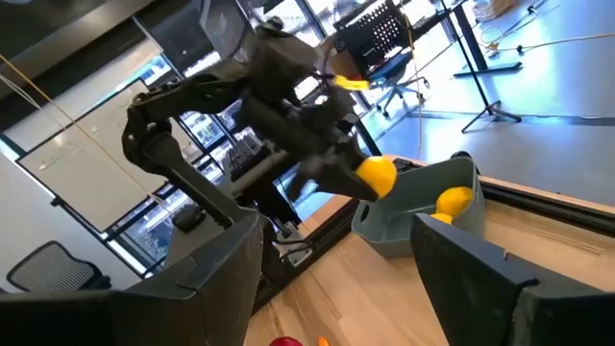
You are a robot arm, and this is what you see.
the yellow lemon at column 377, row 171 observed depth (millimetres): 394
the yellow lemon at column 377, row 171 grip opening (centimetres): 5
